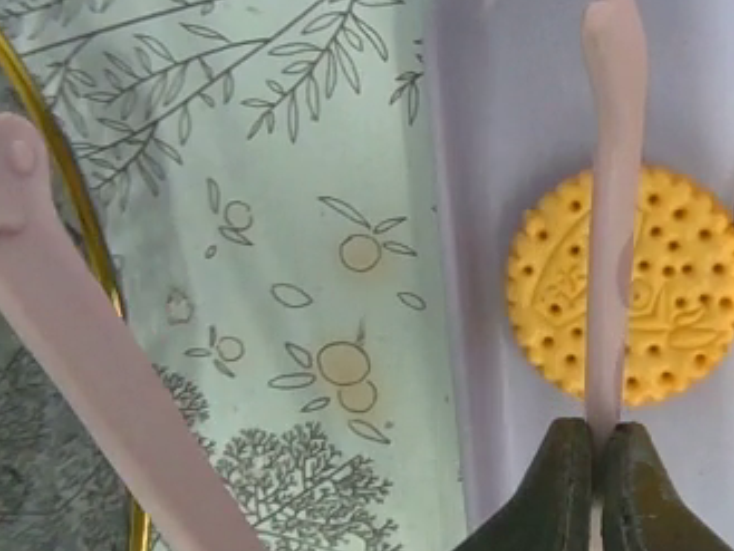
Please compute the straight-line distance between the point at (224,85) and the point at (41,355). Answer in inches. 3.3 inches
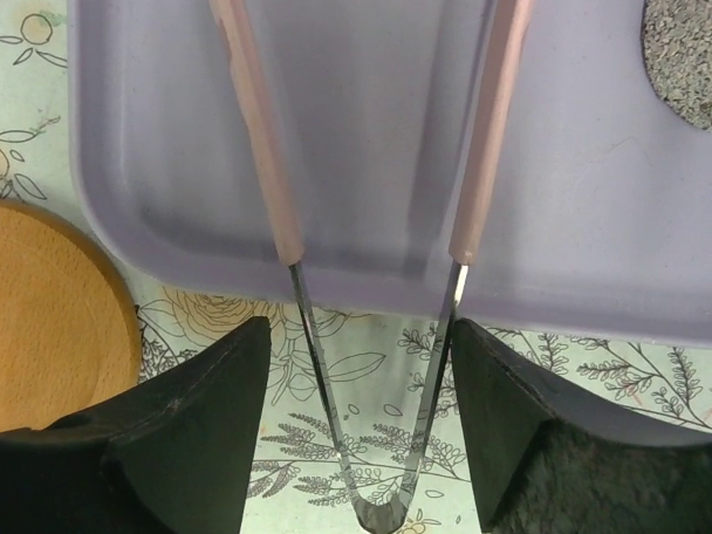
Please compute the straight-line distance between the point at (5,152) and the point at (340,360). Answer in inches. 4.7 inches
